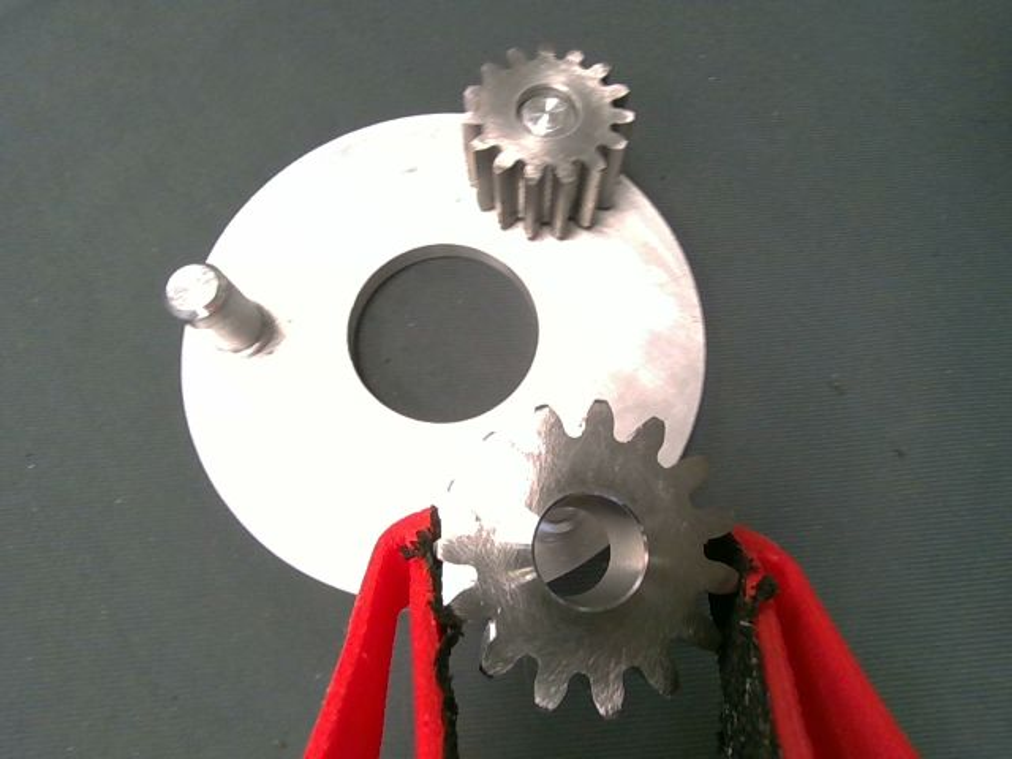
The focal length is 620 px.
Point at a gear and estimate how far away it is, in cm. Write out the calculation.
Position in the image: (546, 127)
Edges: (548, 48), (548, 222)
Apparent span = 222 - 48 = 174 px
Actual span ≈ 4.1 cm
Distance from the camera = focal length * actual span / apparent span = 620 * 4.1 / 174 = 14.6 cm
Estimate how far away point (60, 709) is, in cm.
13.8
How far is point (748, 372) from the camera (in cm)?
16.3
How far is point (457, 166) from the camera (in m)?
0.17
